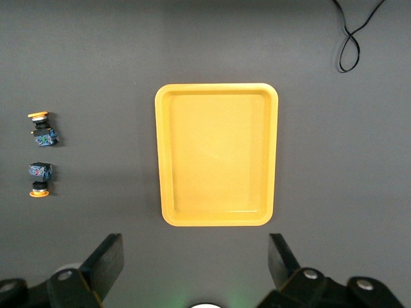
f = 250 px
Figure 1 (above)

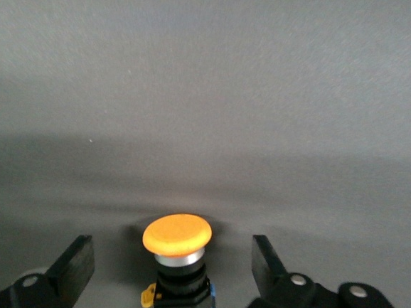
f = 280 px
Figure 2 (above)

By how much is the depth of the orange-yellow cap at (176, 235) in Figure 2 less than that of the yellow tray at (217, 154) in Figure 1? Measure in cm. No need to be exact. 43 cm.
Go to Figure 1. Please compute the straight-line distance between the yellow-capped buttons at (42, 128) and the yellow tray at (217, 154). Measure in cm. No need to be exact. 41 cm.
